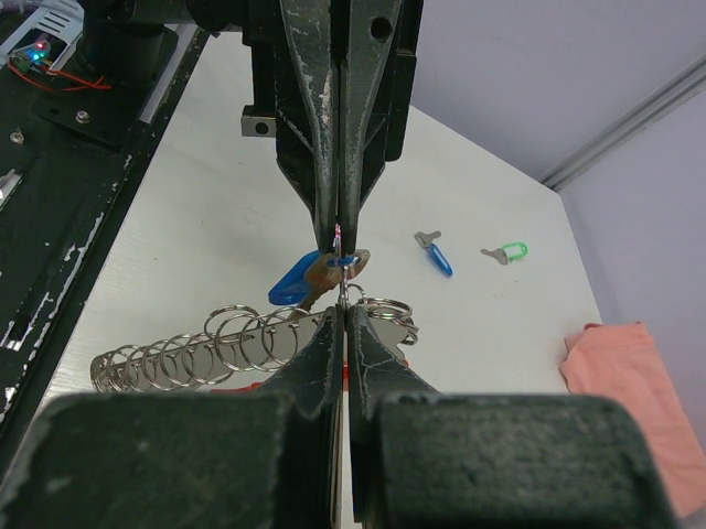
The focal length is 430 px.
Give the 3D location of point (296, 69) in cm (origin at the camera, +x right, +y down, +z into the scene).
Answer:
(-2.0, -6.9, 15.0)

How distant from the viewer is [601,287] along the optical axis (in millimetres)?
736

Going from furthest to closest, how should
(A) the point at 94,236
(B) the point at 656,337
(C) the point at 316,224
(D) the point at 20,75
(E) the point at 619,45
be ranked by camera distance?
(E) the point at 619,45, (B) the point at 656,337, (D) the point at 20,75, (A) the point at 94,236, (C) the point at 316,224

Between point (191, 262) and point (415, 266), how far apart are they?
0.260 meters

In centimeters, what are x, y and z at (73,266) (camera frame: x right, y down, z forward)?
(-20.4, 0.0, 31.1)

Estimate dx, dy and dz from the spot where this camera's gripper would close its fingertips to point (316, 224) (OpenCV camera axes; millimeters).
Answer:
(-11, -31, 2)

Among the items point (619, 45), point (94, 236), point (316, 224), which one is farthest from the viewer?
point (619, 45)

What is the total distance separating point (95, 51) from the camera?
37.3cm

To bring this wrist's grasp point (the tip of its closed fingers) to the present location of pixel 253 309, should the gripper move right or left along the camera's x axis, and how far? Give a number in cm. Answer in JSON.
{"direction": "left", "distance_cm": 8.3}

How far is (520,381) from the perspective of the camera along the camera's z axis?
1.679 ft

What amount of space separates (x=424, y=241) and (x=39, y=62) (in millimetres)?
429

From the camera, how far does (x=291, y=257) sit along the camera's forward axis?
1.388 ft

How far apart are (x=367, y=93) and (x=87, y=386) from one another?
26.2 cm

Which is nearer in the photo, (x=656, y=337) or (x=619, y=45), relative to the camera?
(x=656, y=337)

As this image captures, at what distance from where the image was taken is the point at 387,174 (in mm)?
579

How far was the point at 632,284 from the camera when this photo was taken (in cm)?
69.6

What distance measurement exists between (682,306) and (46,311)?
76.5cm

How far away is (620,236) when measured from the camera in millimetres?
741

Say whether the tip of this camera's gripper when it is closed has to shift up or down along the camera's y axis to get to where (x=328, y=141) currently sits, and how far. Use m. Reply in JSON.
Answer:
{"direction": "up", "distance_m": 0.059}

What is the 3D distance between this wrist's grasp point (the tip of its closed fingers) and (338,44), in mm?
97

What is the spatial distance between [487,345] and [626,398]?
197 mm

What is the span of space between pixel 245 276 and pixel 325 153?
0.258m

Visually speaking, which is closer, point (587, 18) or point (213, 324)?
point (213, 324)

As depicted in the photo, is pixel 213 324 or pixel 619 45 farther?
pixel 619 45

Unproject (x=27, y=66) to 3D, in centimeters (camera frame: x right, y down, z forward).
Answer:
(-28.0, -17.1, 36.6)

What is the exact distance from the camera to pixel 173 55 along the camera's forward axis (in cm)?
47.6

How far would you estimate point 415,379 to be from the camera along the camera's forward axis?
0.086m
